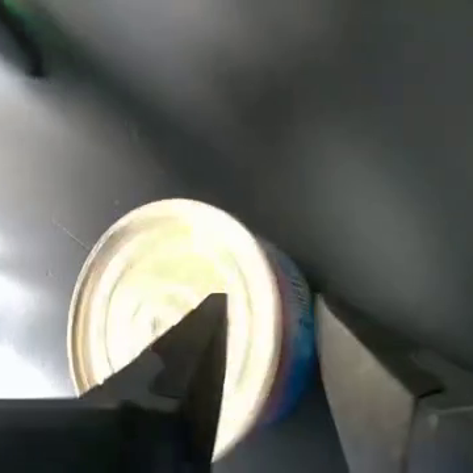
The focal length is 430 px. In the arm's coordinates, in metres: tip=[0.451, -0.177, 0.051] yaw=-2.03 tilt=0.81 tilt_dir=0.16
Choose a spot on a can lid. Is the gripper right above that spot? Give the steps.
Can lid: at (178, 254)
Spot straight below the gripper: (346, 328)
Error right in the picture ≈ -0.041 m
Error up in the picture ≈ 0.023 m
Picture right, in the arm's axes = (cos(yaw), sin(yaw)) = (cos(-2.03), sin(-2.03)) = (-0.443, -0.896)
Picture up, in the arm's axes = (-sin(yaw), cos(yaw)) = (0.896, -0.443)
Move = error right × picture right + error up × picture up = -0.041 × (-0.443, -0.896) + 0.023 × (0.896, -0.443) = (0.039, 0.027) m
New position = tip + move = (0.451, -0.177) + (0.039, 0.027) = (0.490, -0.150) m
Distance to move = √(0.039² + 0.027²) = 0.047 m
Lined up (within 0.02 m)? 0.047 ≥ 0.02, so no
